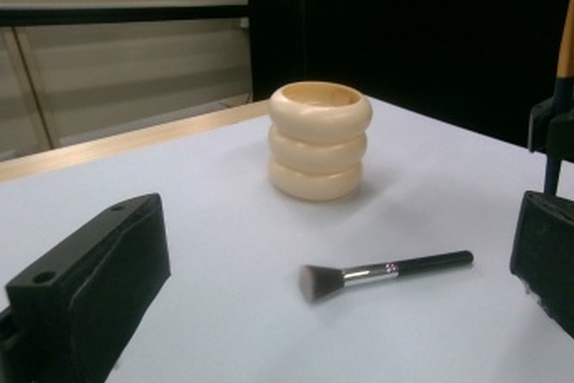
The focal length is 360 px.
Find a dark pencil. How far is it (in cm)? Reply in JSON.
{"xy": [573, 24], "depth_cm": 16.4}
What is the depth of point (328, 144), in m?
0.332
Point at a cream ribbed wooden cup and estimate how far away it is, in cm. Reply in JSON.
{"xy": [318, 111], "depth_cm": 31.8}
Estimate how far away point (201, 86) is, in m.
1.691
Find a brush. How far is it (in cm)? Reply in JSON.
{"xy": [323, 280], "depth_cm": 25.7}
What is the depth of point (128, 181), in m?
0.378
